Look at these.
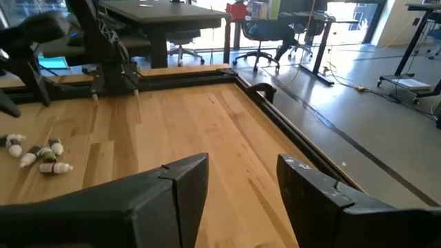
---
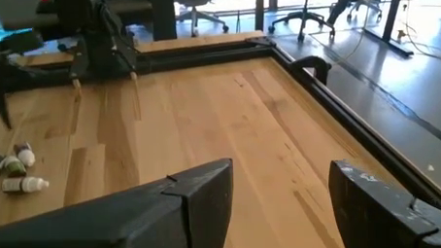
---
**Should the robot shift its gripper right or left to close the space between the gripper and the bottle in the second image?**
left

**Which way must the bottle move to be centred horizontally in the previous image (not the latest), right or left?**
right

